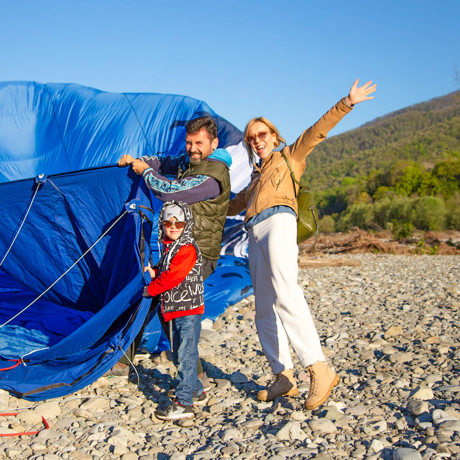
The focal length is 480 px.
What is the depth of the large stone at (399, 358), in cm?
395.1
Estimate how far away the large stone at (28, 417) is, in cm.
305.1
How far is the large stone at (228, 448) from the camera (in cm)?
253.7
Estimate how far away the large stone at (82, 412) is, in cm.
312.3
